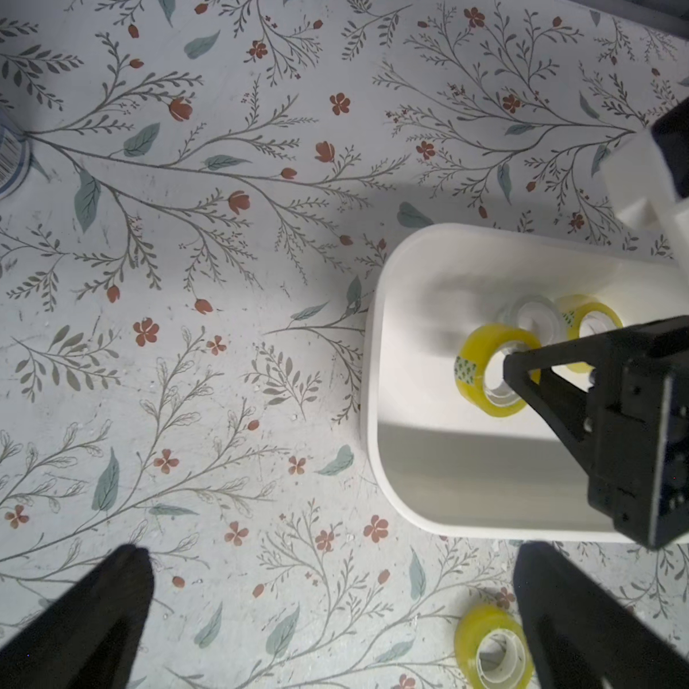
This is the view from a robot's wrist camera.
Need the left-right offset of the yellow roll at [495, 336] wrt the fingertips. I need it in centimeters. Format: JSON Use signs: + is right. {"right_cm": 9.8}
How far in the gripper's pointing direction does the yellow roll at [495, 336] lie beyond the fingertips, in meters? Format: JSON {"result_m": 0.141}
